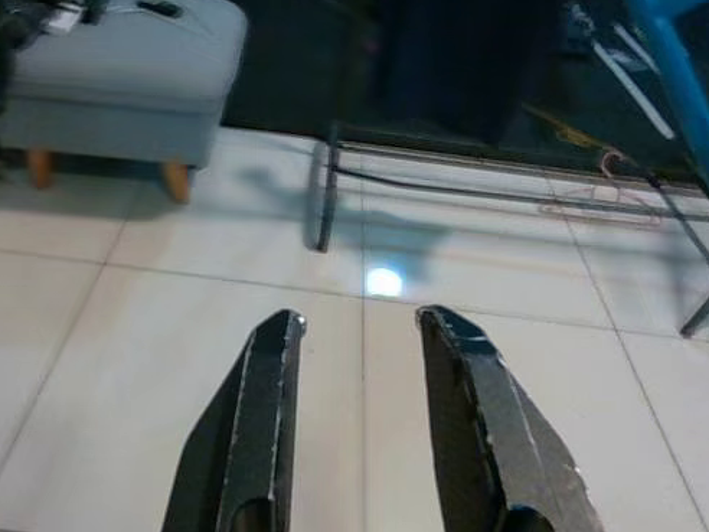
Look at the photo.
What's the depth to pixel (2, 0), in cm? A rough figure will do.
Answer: Its depth is about 98 centimetres.
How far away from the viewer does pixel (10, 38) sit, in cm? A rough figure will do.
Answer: About 97 centimetres from the camera.
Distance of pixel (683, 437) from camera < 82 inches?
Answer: Yes
